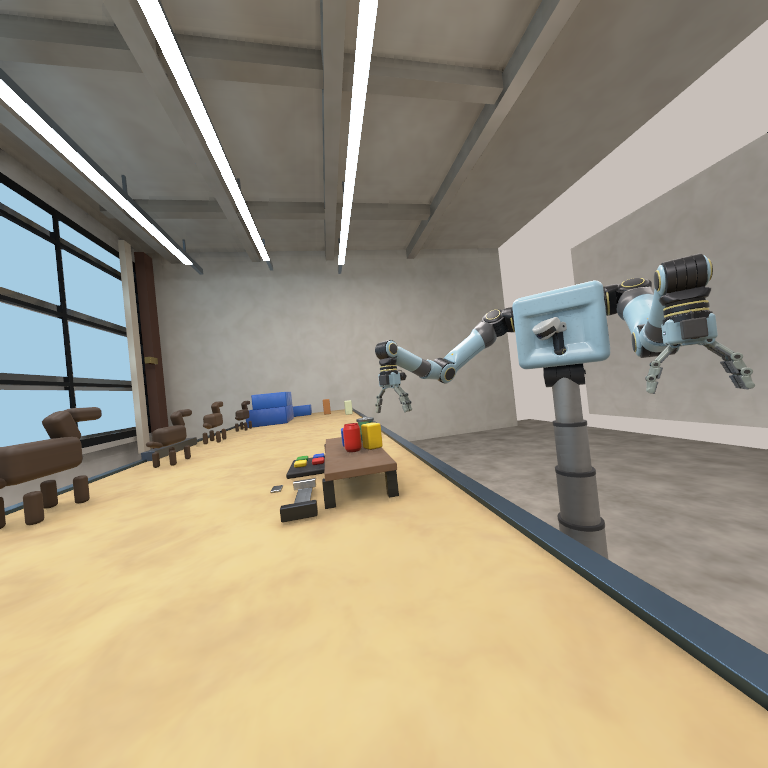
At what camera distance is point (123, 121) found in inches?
113.36

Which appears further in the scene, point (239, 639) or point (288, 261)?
point (288, 261)

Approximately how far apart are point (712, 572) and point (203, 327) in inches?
265.89

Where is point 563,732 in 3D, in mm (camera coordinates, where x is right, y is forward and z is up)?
(153, 251, -298)

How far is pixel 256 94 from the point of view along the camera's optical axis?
2758 millimetres

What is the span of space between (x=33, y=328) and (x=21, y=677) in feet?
13.881

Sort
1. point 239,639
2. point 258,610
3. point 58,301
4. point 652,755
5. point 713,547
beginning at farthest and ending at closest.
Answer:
point 58,301 > point 713,547 > point 258,610 > point 239,639 > point 652,755

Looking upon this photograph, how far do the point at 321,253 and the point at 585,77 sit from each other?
444.3 centimetres

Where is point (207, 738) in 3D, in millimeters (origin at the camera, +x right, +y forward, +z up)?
(-165, 275, -332)

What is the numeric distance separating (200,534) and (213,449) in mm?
1540

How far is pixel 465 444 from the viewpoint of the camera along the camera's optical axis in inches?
208.91

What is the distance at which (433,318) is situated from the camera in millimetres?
6317

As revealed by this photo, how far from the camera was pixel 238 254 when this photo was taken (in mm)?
5608

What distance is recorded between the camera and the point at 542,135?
11.798ft

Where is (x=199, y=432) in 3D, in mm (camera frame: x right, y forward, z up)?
(-3388, 5388, -891)

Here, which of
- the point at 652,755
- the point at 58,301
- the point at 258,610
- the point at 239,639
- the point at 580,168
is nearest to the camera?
the point at 652,755

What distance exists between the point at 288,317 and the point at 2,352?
3605 millimetres

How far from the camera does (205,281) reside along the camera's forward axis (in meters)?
5.484

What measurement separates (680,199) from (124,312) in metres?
9.273

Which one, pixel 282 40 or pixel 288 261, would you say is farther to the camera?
pixel 288 261

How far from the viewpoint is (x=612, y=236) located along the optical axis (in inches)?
245.00

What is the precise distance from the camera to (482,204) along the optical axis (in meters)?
4.905
